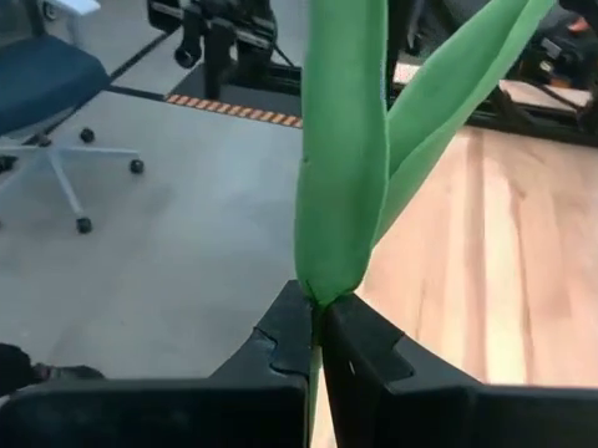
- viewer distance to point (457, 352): 42.9 cm.
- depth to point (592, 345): 44.1 cm.
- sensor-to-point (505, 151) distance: 65.8 cm.
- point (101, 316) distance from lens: 135.7 cm.
